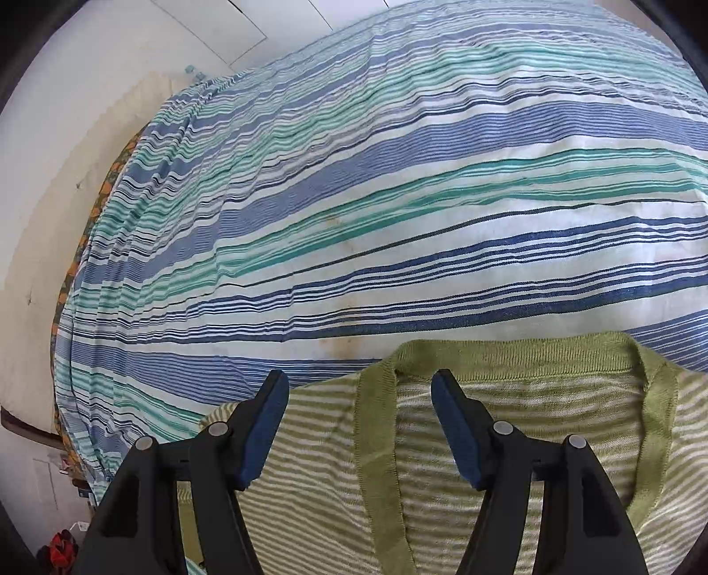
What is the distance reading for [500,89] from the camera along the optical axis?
0.576ft

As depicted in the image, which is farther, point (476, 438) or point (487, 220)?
point (487, 220)

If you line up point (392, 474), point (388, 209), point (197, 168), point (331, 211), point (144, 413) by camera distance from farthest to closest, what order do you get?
point (197, 168), point (144, 413), point (331, 211), point (388, 209), point (392, 474)

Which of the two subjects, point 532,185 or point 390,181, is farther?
point 390,181

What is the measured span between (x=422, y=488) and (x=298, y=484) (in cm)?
8.8

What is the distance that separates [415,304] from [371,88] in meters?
0.329

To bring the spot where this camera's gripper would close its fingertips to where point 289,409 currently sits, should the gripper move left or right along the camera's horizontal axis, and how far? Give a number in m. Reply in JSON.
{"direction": "left", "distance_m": 0.049}

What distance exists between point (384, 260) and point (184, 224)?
1.420 feet

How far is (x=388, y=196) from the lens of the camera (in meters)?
0.196

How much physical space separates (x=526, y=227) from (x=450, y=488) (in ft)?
0.494

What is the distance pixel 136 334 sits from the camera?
0.387 meters

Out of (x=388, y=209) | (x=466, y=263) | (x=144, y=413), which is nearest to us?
(x=466, y=263)

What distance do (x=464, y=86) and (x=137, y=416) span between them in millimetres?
625

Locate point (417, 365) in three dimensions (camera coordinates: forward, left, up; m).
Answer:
(0.137, -0.031, -0.033)

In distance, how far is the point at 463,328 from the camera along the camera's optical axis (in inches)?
5.35

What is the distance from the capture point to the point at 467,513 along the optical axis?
0.329 feet

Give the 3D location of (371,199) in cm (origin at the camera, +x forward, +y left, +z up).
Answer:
(20.5, -1.1, 8.2)

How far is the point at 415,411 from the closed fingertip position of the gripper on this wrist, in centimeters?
3.4

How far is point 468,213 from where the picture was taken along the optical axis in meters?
0.156

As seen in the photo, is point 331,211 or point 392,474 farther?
point 331,211

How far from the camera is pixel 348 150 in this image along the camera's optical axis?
25.1 centimetres

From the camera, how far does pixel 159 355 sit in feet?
1.030

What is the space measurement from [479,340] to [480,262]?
46 millimetres

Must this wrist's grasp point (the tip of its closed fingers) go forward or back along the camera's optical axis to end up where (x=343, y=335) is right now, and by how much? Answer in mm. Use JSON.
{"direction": "forward", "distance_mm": 43}

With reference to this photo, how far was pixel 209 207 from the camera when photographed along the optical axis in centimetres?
38.0

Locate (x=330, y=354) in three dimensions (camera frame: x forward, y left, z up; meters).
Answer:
(0.173, 0.017, -0.033)

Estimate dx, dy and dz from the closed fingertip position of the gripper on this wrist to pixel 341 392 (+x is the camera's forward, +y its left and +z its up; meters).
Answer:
(0.029, 0.010, -0.018)
